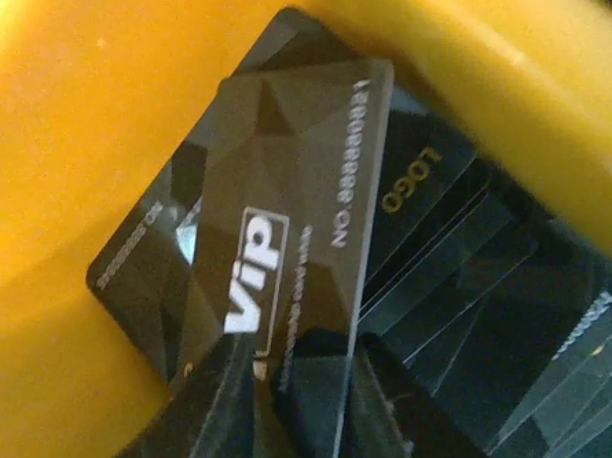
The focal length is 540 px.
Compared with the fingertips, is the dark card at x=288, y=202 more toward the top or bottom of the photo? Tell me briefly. The dark card at x=288, y=202 is closer to the top edge than the fingertips.
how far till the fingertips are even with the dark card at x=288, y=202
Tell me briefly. Approximately 0.7 centimeters.
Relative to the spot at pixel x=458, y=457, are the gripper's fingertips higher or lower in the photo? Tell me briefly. The gripper's fingertips are higher in the photo.
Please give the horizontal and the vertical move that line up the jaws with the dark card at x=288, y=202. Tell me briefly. It needs 0.2 centimeters left and 2.9 centimeters up.
